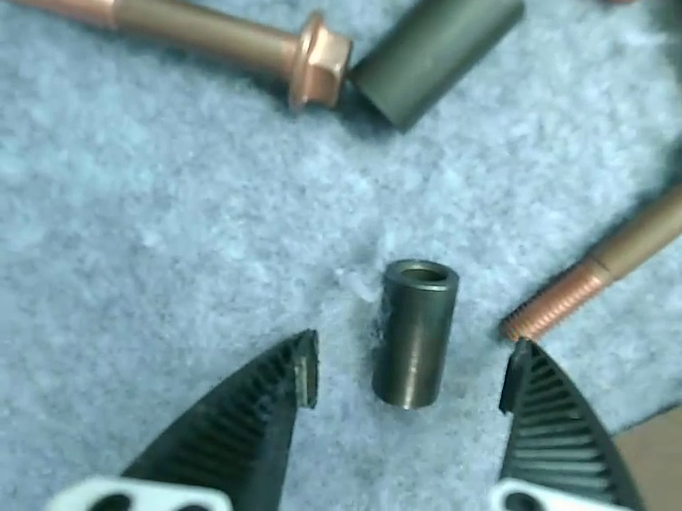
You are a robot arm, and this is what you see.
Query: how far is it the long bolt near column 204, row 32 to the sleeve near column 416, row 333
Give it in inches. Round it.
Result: 3in or so.
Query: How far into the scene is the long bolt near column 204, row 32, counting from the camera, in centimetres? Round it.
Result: 10cm.
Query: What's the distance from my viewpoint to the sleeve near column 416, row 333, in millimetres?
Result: Roughly 112mm.
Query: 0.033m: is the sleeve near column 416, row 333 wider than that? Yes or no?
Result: no
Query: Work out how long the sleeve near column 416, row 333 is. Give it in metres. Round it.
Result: That's around 0.04m.
